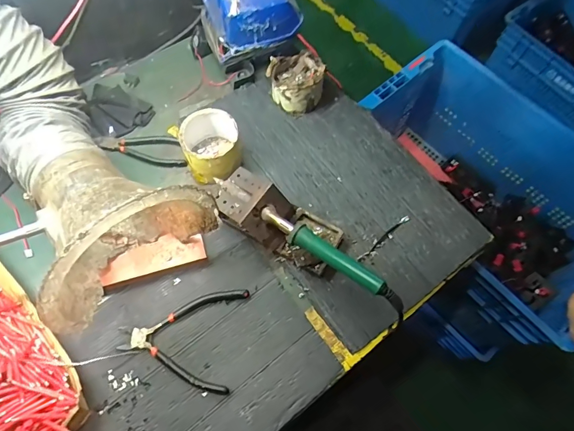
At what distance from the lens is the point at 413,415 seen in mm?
629

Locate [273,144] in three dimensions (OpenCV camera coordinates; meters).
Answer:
(-0.021, -0.114, 0.634)

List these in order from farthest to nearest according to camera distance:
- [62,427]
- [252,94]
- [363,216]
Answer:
1. [252,94]
2. [363,216]
3. [62,427]

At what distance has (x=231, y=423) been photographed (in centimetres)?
46.7

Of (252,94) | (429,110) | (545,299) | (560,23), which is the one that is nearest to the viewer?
(252,94)

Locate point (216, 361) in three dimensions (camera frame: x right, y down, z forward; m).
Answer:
(-0.088, 0.183, 0.498)

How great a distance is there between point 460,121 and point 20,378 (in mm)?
1059

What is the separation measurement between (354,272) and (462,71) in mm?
714

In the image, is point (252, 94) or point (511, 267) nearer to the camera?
point (252, 94)

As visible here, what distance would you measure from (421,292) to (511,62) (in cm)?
139.6

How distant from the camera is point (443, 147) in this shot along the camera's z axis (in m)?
1.141

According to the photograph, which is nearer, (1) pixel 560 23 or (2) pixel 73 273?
(2) pixel 73 273

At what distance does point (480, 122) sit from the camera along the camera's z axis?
0.993 m

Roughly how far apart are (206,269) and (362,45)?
159.9 centimetres

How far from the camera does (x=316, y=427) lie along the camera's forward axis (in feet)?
1.804

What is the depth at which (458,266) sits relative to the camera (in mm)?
552

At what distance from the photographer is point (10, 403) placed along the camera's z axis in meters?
0.438

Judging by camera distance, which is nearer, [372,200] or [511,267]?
[372,200]

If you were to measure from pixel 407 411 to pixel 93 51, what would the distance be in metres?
0.759

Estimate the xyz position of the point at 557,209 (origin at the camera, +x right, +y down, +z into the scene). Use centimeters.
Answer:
(60.3, -1.4, 88.4)

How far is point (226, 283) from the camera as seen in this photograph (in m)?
0.533

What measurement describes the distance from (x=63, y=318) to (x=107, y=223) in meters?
0.130

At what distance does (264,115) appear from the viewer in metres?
0.659
